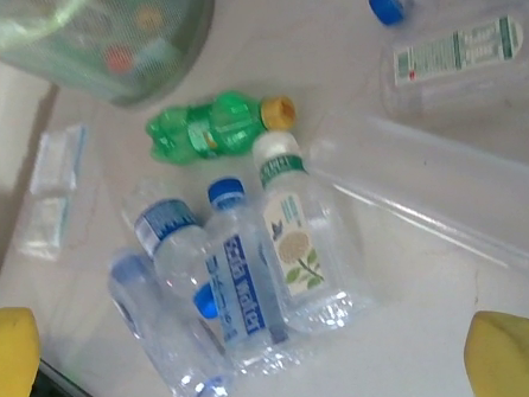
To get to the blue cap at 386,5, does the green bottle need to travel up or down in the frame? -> up
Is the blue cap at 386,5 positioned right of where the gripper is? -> Yes
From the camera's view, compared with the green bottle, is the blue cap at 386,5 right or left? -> right
